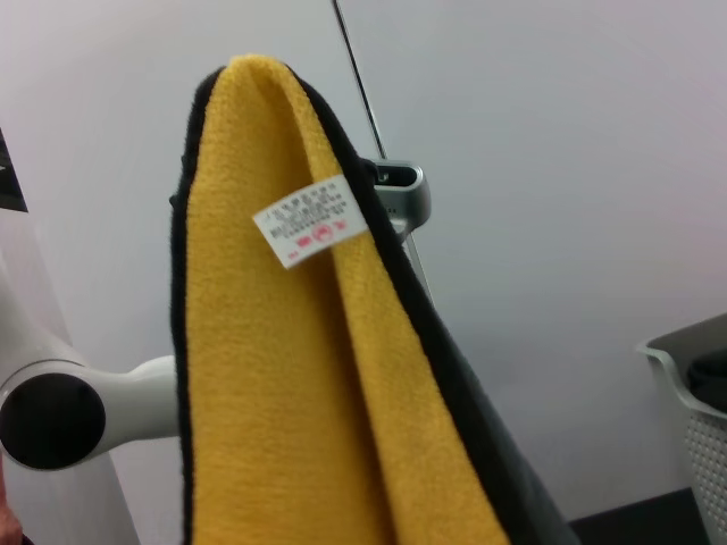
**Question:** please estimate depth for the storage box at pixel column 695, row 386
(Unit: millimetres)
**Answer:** Relative to the camera, the storage box at pixel column 695, row 386 sits at a depth of 517 mm.

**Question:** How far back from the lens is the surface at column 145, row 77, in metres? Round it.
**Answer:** The estimated depth of the surface at column 145, row 77 from the camera is 0.75 m.

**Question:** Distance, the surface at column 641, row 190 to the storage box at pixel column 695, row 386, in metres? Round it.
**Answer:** The distance separating the surface at column 641, row 190 and the storage box at pixel column 695, row 386 is roughly 0.27 m.

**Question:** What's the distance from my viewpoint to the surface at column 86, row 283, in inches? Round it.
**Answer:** The estimated depth of the surface at column 86, row 283 from the camera is 30 in.

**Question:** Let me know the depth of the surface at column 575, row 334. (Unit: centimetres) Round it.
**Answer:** The z-distance from the camera to the surface at column 575, row 334 is 72 cm.

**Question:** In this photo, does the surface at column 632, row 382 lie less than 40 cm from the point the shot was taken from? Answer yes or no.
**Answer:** No

